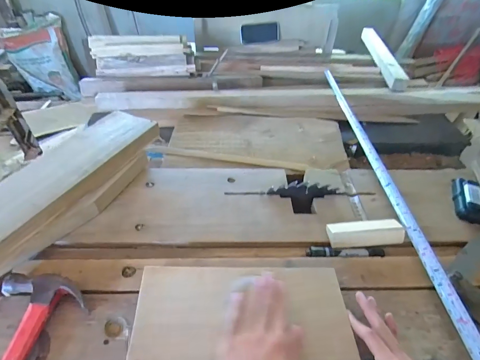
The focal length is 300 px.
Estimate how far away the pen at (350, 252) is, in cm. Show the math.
Opposite edges: (305, 251), (384, 251)
Actual span across the line of sight ≈ 13.7 cm
Apparent span = 384 - 305 = 79 px
Depth = focal length * actual span / apparent span = 300 * 13.7 / 79 = 52.0 cm
